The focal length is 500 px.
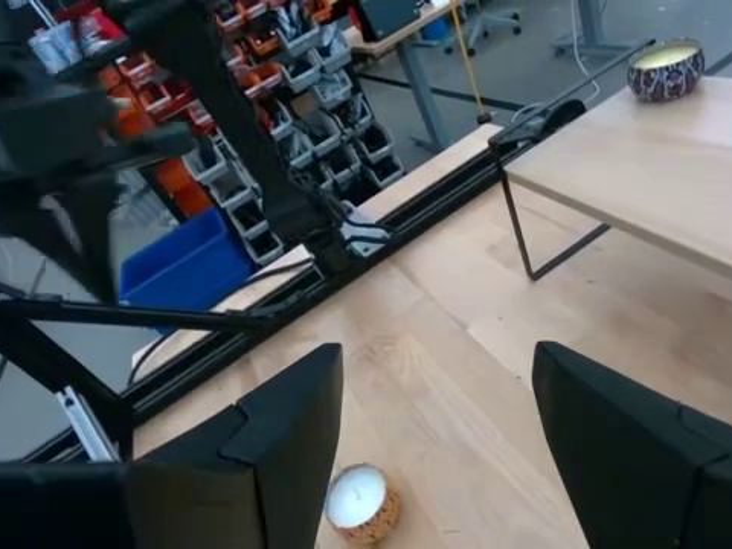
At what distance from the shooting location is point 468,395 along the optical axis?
47.6 centimetres

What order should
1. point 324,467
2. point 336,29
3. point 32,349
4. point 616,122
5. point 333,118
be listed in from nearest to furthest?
point 324,467
point 616,122
point 32,349
point 336,29
point 333,118

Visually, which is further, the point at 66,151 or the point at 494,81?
the point at 494,81

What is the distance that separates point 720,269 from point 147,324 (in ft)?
1.919

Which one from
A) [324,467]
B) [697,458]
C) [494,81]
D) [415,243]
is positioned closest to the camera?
[697,458]

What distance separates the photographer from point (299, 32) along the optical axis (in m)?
2.024

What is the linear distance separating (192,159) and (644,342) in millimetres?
2074

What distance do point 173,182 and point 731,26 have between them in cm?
292.8

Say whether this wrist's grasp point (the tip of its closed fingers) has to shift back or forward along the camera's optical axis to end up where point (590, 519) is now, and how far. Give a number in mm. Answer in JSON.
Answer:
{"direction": "back", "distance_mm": 29}

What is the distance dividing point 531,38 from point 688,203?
3750 millimetres

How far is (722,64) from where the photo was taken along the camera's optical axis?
7.219ft

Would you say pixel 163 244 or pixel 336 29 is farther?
pixel 163 244

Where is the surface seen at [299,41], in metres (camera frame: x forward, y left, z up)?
(2.039, 0.270, 0.954)

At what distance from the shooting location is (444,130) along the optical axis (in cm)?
283.4

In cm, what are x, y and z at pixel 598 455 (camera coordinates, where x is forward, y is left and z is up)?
(7.6, -3.7, -2.9)

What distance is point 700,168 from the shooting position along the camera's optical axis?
0.354 meters

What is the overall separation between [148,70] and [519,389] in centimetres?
203.7

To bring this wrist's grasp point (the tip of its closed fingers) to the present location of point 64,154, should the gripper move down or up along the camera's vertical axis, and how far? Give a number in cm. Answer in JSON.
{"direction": "up", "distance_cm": 8.4}

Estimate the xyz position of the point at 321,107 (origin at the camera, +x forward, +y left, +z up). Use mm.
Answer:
(2220, 198, 746)

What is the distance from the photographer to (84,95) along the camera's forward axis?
265 millimetres

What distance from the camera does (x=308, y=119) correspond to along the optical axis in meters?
2.242

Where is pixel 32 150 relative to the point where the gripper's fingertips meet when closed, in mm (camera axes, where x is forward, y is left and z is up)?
(158, 191, 84)

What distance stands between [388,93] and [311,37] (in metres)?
1.904

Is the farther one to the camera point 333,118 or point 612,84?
point 612,84

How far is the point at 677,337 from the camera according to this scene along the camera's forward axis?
16.64 inches

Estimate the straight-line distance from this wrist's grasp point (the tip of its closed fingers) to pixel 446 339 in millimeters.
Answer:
446

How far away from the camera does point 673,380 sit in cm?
39.6
